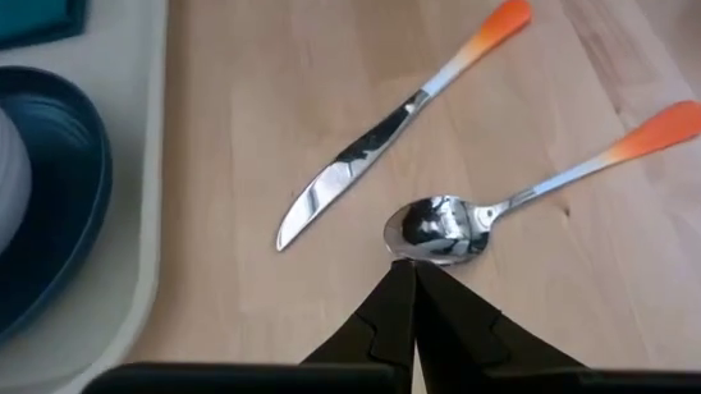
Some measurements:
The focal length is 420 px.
[request] How far apart are point (545, 289) and point (384, 187) in real space, point to point in cm? Tell me briefly.
[reply] Straight-line distance, point (545, 289) to point (384, 187): 10.6 cm.
[request] What distance separates point (550, 177) from the camera in cm? Use a full sentence.
[reply] From the viewpoint of this photo, point (550, 177) is 24.2 cm away.
[request] how far away is point (198, 259) from the camera in this shot
Answer in cm. Use a full sentence.
[reply] Seen from the camera, point (198, 259) lies at a depth of 24.7 cm.
[request] I want to know how far point (198, 259) is from point (187, 334). Answer in cm. Use a full sentence.
[reply] The distance from point (198, 259) to point (187, 334) is 4.3 cm.
[request] Say the depth of point (398, 352). Answer in cm. Use a full sentence.
[reply] The depth of point (398, 352) is 6.1 cm.
[request] depth from camera for point (384, 187)
Answer in cm. Use a full sentence.
[reply] The image puts point (384, 187) at a depth of 25.3 cm.
[request] What distance separates point (537, 299) from the camera in cm? Use a full sentence.
[reply] The z-distance from the camera to point (537, 299) is 21.3 cm.
[request] Distance from camera to point (187, 334): does it exceed 10 cm?
[reply] Yes
